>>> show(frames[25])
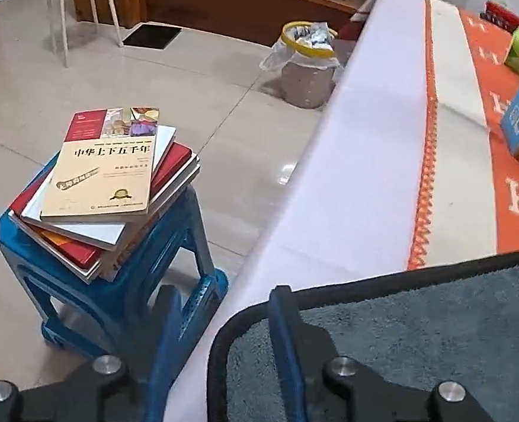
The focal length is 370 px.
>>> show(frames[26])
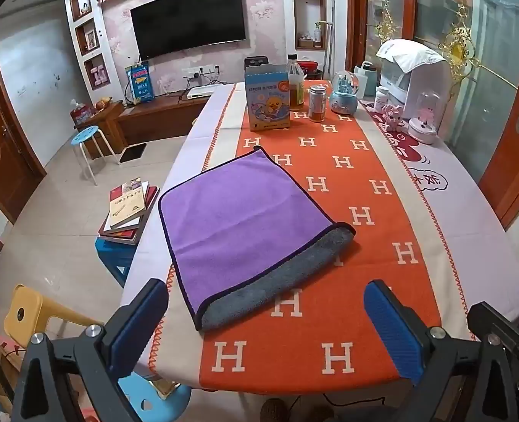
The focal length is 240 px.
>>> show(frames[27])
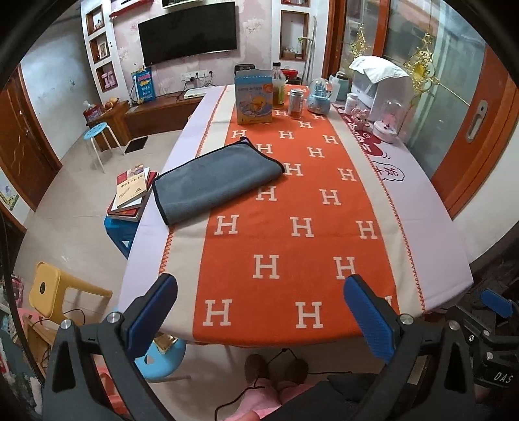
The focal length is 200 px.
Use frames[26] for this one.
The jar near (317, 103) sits 65 centimeters from the camera.
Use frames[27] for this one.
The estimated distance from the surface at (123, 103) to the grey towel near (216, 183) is 245 centimeters.
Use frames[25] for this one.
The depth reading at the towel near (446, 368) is 18 centimeters.
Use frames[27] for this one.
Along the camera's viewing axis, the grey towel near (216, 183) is 45 centimeters out.
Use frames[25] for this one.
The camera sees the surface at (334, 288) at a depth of 21 centimeters.
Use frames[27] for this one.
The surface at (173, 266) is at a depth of 35 centimeters.
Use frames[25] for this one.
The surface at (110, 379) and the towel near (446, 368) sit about 18 centimeters from each other.
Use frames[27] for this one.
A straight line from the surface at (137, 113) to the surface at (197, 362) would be 249 centimeters long.
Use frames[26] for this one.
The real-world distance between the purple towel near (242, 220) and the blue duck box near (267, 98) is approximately 37 centimeters.
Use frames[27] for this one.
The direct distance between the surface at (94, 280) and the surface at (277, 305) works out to 145 centimeters.
